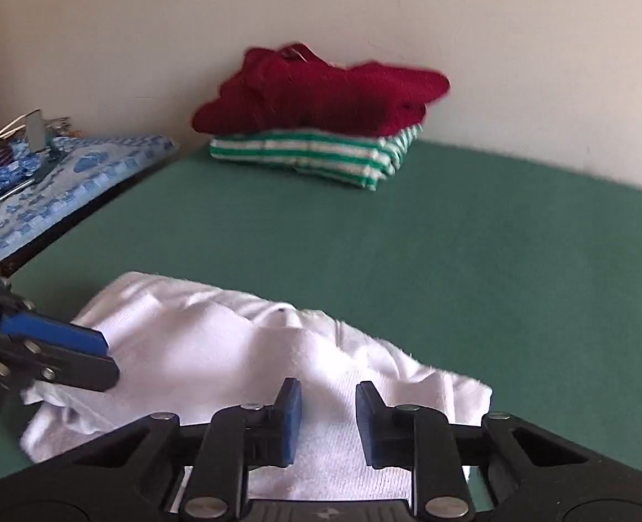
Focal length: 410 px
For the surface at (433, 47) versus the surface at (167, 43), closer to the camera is the surface at (433, 47).
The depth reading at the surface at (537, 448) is 75 mm.
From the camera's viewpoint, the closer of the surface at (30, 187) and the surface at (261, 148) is the surface at (261, 148).
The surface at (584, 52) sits 446 mm from the camera.
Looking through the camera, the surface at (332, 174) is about 503 mm away.
